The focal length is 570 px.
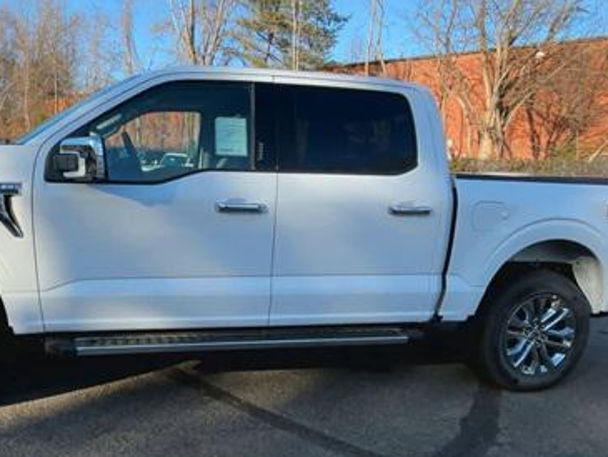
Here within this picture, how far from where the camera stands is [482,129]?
33.7 meters

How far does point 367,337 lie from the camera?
3.79m

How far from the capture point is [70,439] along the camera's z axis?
3.00 metres

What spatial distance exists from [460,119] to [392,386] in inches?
1528

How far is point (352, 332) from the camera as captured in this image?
3.78 meters

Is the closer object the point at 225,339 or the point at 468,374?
the point at 225,339

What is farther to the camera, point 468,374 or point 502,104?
point 502,104

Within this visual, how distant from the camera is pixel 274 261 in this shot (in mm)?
3514

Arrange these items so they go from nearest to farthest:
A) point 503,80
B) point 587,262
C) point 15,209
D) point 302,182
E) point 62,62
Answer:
point 15,209 → point 302,182 → point 587,262 → point 503,80 → point 62,62

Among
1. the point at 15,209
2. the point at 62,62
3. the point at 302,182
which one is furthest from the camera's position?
the point at 62,62

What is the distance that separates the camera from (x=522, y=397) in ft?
14.0

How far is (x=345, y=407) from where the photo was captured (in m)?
3.77

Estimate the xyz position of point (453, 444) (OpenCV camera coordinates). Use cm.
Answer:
(86, 126, 345)

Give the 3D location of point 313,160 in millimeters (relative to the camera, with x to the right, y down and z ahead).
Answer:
(50, -420, 3616)

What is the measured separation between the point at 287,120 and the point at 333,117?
329mm

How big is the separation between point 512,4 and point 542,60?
469 cm

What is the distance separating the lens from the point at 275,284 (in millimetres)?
3541

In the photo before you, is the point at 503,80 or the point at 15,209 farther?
the point at 503,80

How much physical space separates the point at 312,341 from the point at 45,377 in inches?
74.7

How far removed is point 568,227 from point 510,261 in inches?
17.0

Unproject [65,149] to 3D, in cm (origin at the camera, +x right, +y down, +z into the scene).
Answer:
(-132, -44, 301)

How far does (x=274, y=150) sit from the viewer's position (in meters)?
3.52

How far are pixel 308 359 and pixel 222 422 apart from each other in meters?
1.30
